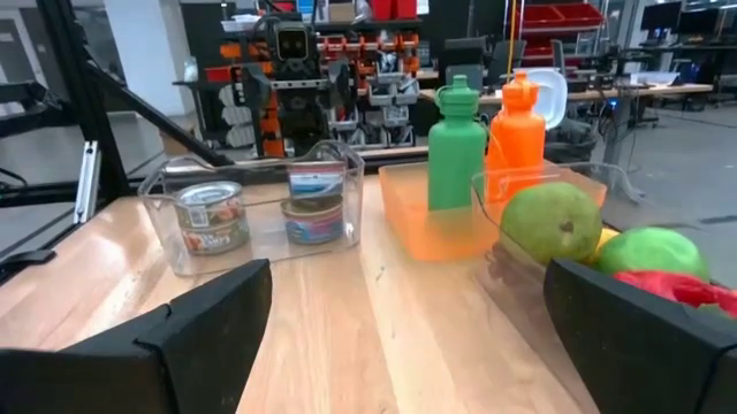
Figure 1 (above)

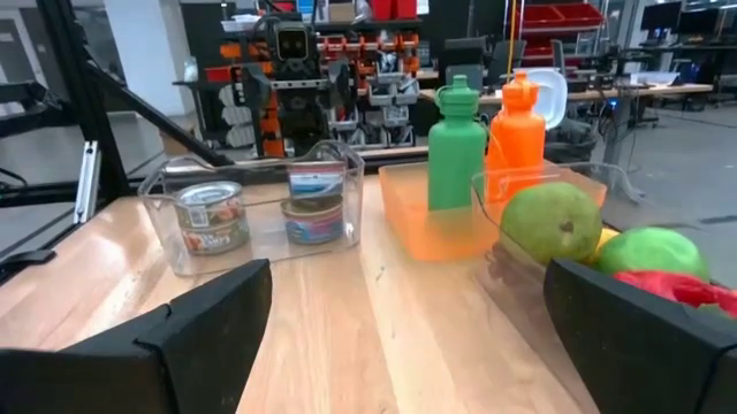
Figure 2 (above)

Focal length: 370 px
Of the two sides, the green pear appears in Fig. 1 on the right.
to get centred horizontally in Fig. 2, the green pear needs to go left.
